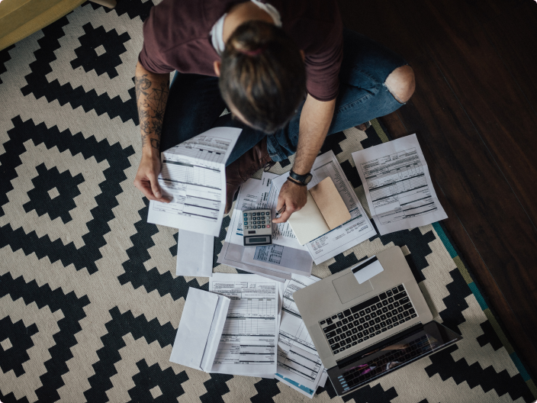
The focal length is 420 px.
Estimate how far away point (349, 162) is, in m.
1.350
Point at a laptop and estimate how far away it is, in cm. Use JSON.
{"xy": [371, 321], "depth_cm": 126.7}
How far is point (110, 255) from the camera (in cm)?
138.0
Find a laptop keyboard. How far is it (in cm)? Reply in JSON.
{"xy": [368, 319], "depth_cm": 126.8}
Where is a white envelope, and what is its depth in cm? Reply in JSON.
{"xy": [200, 330], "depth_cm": 132.9}
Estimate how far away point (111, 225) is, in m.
1.384
